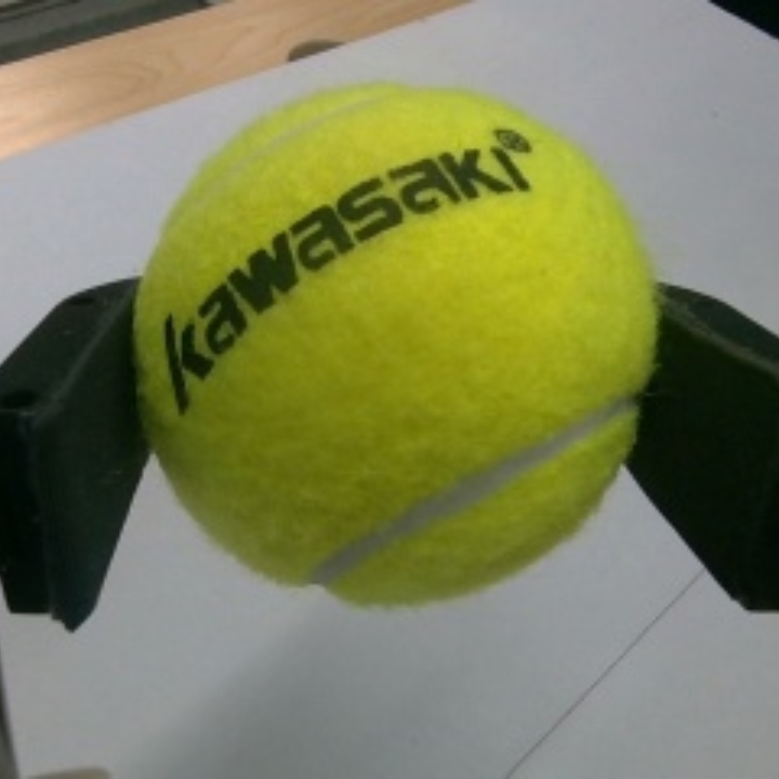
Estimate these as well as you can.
Input: narrower than 2.5 centimetres, the yellow Kawasaki tennis ball @ [397, 342]?
Output: no
